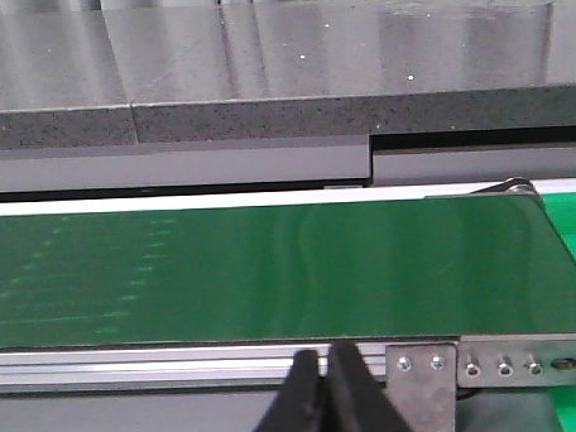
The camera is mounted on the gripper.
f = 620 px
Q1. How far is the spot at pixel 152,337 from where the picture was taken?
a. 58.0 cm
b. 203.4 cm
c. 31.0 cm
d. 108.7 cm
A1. c

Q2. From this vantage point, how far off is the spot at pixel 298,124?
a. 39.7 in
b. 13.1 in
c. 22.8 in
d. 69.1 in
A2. c

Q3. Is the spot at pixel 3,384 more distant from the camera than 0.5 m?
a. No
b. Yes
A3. a

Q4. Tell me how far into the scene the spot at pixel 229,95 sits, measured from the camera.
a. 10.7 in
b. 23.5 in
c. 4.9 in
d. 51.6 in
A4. b

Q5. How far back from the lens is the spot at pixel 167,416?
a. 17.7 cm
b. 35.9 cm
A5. b

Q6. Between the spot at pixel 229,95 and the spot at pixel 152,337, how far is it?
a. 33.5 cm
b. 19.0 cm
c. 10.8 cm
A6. a

